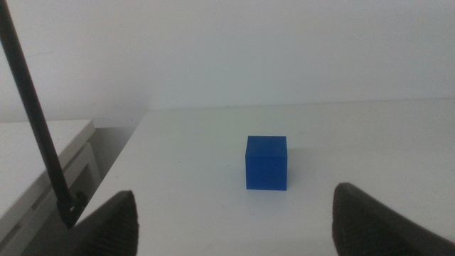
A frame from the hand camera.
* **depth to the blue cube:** 390 mm
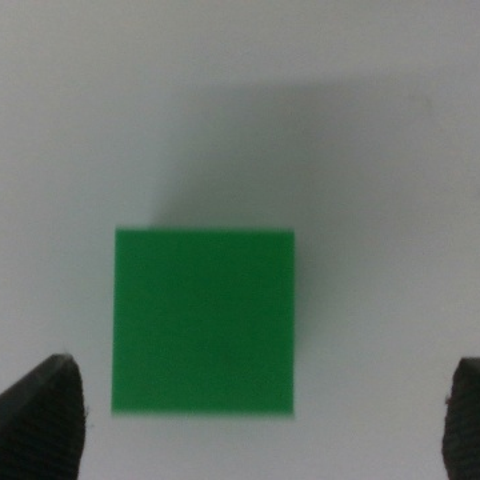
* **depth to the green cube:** 165 mm
